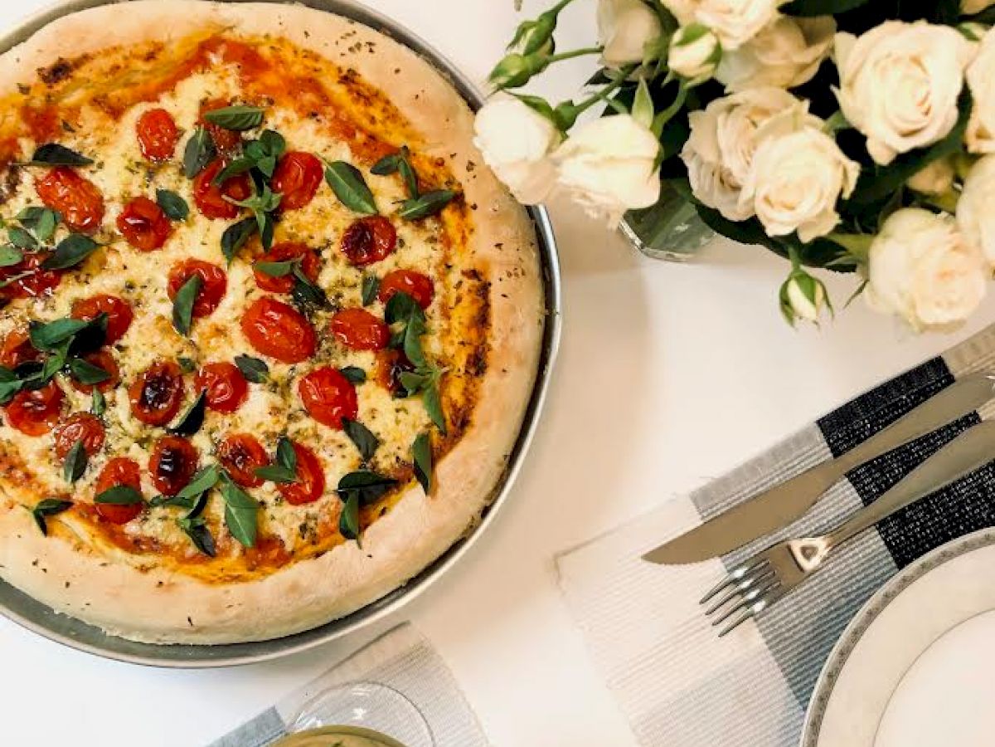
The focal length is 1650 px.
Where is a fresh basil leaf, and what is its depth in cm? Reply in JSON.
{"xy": [240, 513], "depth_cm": 84.0}
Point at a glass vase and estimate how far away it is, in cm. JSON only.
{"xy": [667, 228], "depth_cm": 86.5}
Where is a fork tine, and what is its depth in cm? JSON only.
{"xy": [740, 588], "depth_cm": 88.8}
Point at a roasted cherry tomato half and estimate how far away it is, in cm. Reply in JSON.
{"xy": [279, 330], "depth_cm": 85.8}
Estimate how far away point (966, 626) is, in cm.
84.9
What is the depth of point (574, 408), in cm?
91.5
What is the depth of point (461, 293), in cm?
85.5
